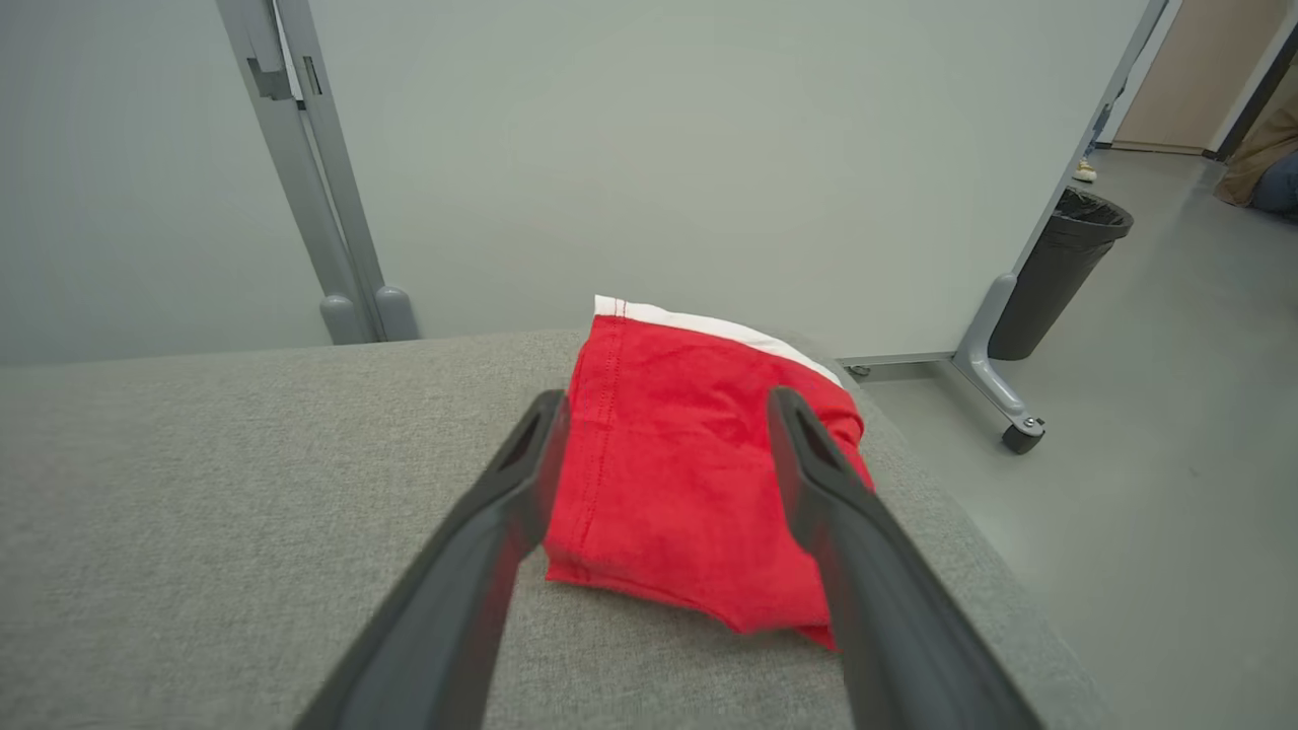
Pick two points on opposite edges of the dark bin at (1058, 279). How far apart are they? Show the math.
Actual size ≈ 30.7 cm
Endpoints: (1016, 359), (1103, 198)
Size in the image = √((1103 − 1016)² + (359 − 198)²) = 183 px
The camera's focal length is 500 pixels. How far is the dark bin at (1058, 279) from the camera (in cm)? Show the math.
Distance from the camera = focal length × actual size / size in the image = 500 × 30.7 / 183 = 83.9 cm
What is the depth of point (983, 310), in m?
0.777
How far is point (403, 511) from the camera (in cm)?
22.4
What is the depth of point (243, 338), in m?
0.605
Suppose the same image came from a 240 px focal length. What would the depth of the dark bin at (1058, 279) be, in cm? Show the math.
Distance from the camera = focal length × actual size / size in the image = 240 × 30.7 / 183 = 40.3 cm
